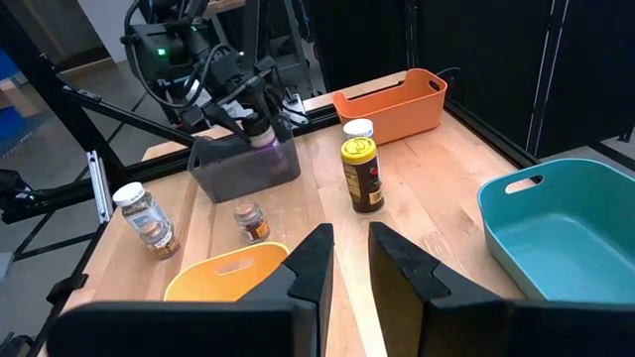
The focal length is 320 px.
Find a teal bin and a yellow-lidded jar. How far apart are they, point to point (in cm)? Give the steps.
Teal bin: pixel (559, 224), depth ≈ 38.4 cm
Yellow-lidded jar: pixel (360, 163), depth ≈ 42.9 cm
Gap in the image plane ≈ 24.7 cm
Depth gap = 42.9 - 38.4 = 4.5 cm
Total distance = √(gap in the image plane² + depth gap²) = √(24.7² + 4.5²) = 25.1 cm
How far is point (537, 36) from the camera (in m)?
1.272
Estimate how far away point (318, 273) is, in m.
0.070
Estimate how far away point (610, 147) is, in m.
1.617
